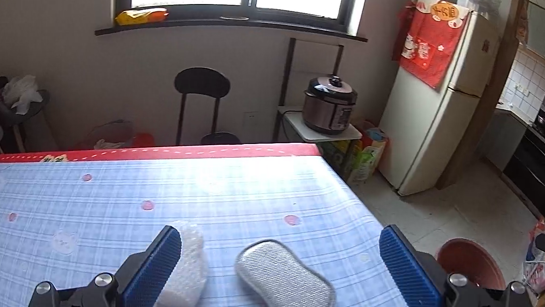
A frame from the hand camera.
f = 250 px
Now find how far the pressure cooker at (331, 100) is from the fridge at (425, 122).

I get 0.69m.

Given the pressure cooker and the fridge, return the one farther from the camera.

Looks like the fridge.

Can you estimate how wide the pressure cooker actually is?

Maybe 0.25m.

